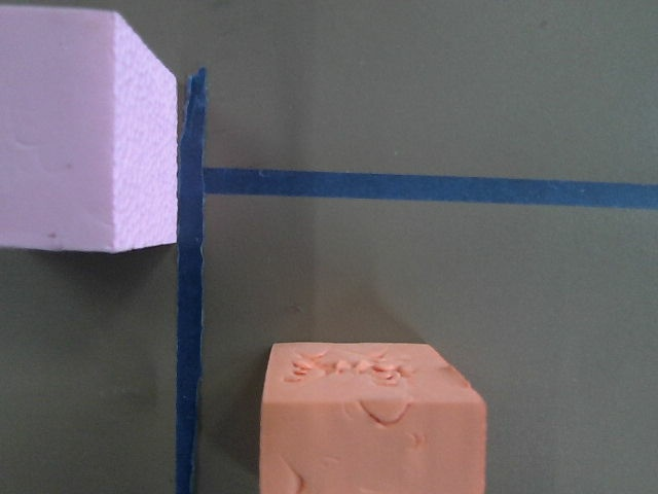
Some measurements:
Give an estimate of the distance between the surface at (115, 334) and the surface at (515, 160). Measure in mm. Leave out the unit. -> 166
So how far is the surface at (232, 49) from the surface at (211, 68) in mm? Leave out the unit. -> 10
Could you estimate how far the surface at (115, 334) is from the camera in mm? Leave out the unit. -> 179
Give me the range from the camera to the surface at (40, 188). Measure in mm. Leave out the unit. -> 118
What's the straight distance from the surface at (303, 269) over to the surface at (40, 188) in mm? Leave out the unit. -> 92
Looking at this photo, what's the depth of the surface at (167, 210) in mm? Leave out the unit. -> 164
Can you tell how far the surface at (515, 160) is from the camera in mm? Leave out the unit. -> 185
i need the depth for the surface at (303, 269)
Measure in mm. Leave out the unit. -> 182
